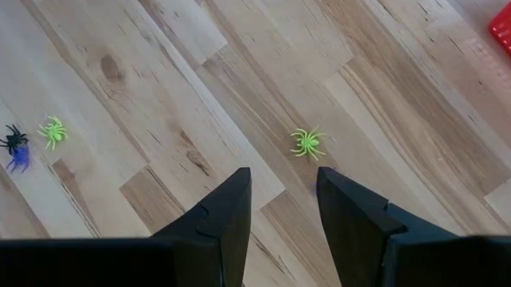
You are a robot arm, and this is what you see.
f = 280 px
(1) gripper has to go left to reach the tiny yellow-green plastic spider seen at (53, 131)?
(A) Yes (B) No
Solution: (A) Yes
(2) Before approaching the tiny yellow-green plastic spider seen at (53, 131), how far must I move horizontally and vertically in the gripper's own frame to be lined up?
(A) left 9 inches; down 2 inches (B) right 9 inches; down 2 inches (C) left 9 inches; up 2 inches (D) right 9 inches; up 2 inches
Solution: (A) left 9 inches; down 2 inches
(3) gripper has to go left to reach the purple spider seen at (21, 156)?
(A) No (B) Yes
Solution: (B) Yes
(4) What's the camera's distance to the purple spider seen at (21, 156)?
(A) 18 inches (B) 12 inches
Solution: (B) 12 inches
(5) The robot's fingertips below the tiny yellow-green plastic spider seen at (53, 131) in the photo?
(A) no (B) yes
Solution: (B) yes
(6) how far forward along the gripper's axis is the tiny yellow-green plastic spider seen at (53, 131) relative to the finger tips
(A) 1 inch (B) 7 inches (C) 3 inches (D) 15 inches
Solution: (B) 7 inches
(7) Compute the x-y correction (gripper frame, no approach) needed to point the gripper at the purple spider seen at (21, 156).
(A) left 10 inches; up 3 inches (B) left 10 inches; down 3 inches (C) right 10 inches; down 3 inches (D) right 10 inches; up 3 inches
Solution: (B) left 10 inches; down 3 inches
